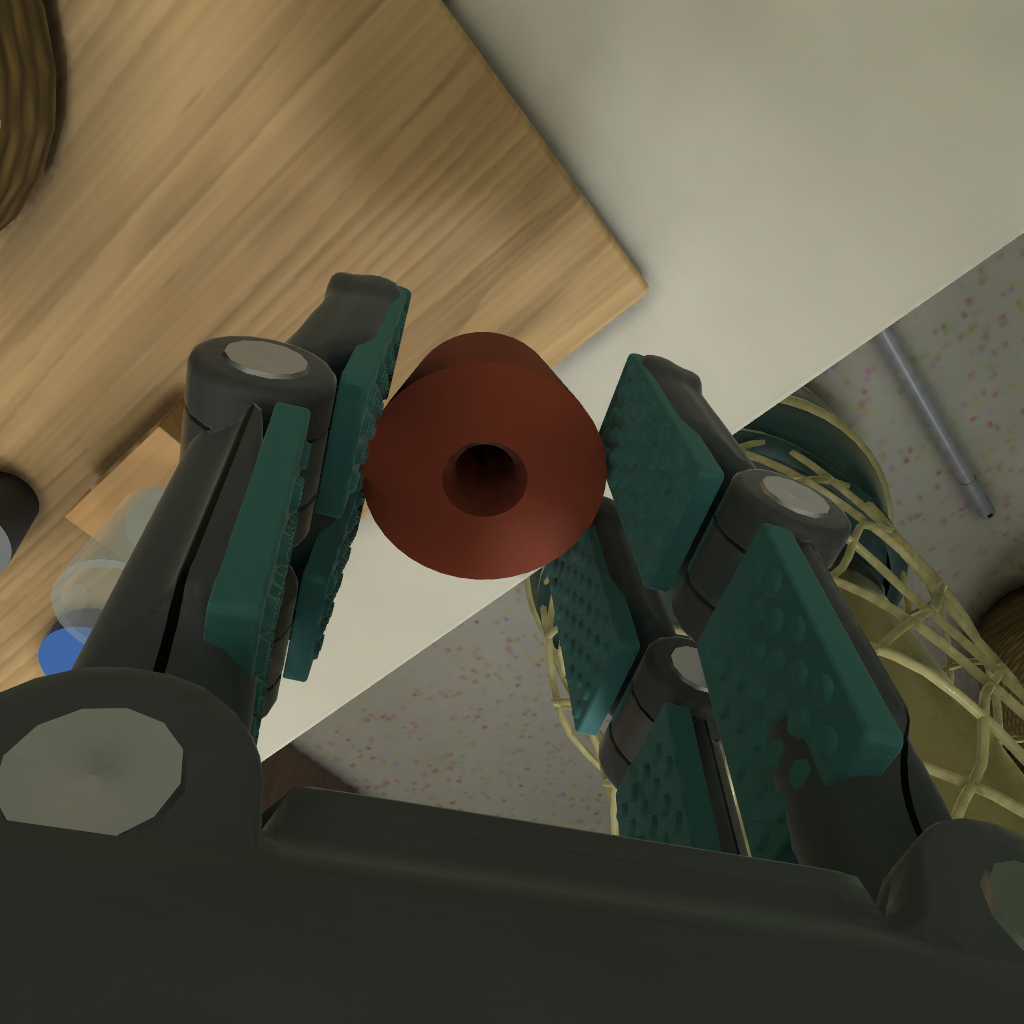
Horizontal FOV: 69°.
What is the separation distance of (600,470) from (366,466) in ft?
0.13

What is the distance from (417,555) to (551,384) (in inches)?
1.62

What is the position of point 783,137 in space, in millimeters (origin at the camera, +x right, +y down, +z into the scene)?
(102, -141, 282)

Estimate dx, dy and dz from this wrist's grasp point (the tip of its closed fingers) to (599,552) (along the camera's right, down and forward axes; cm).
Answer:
(2.0, 1.1, 0.3)

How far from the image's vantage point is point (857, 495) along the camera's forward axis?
3.293 ft

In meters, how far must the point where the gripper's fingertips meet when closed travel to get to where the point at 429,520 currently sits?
0.01

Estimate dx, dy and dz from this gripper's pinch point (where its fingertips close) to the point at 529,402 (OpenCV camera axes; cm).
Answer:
(0.7, -1.4, -0.4)

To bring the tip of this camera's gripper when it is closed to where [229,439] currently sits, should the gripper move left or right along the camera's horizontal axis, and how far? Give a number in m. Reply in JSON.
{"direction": "left", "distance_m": 0.023}

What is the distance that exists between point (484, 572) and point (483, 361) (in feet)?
0.14

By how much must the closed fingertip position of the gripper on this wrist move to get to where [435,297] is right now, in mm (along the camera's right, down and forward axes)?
(-25, -80, 164)

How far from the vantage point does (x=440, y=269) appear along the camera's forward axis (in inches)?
11.31

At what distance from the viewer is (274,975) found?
0.03m

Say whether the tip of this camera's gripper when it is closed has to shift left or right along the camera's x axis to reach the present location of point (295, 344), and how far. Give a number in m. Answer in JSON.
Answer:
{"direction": "left", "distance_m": 0.023}

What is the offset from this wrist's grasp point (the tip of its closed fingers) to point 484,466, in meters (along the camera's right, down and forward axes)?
(-0.001, -0.005, 0.020)

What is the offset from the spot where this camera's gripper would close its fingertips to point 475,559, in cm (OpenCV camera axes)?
(-0.2, 1.3, 1.2)

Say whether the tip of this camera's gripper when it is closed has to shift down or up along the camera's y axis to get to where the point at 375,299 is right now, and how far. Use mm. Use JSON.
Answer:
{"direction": "up", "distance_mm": 28}

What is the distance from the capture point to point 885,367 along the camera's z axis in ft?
3.81

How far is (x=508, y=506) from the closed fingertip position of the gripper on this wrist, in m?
0.009

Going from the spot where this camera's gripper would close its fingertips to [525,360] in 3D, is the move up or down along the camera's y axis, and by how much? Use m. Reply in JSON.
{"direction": "up", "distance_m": 0.022}

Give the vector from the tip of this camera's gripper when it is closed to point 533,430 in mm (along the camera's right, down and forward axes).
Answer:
(8, -10, -1)
